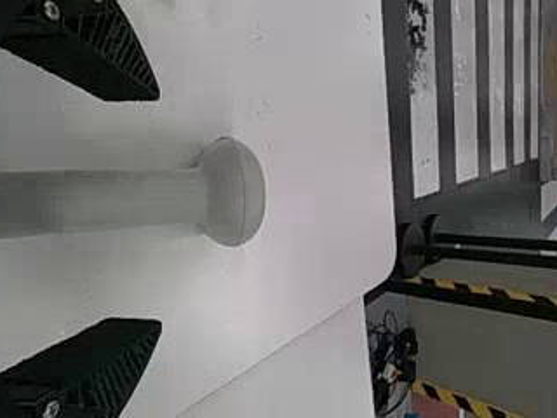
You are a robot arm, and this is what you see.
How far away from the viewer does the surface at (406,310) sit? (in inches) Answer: roughly 87.3 in
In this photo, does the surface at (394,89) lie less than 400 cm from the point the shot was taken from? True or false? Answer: true
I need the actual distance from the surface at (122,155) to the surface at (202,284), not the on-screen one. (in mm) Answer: roughly 107 mm
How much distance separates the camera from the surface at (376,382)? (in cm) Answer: roughly 191.8 cm
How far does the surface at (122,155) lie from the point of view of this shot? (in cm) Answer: roughly 23.8 cm
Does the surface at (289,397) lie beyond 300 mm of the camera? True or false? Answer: true
